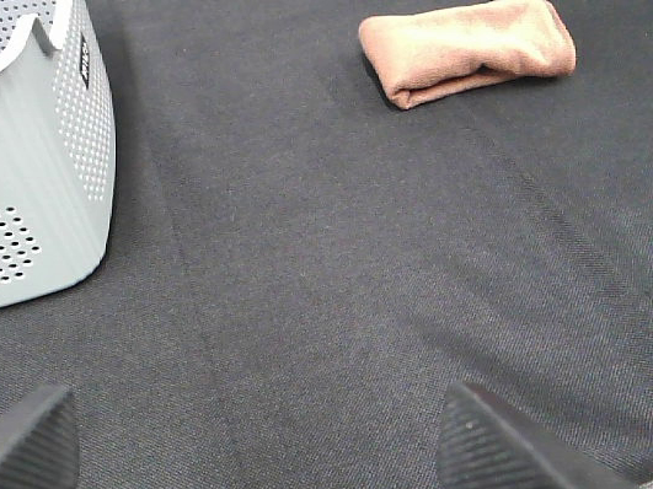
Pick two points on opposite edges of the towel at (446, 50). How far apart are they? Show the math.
Actual size: about 18.1 cm
Opposite edges: (373, 66), (564, 25)
Size in pixels = sqrt((564 - 373)^2 + (66 - 25)^2) = 195 px
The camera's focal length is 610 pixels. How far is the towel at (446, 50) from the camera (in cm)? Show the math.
Depth = focal length * actual size / size in pixels = 610 * 18.1 / 195 = 56.6 cm
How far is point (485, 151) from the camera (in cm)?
50.7
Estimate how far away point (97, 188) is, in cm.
45.7
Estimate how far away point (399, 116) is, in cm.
55.0
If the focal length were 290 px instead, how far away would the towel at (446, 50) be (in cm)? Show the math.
Depth = focal length * actual size / size in pixels = 290 * 18.1 / 195 = 26.9 cm
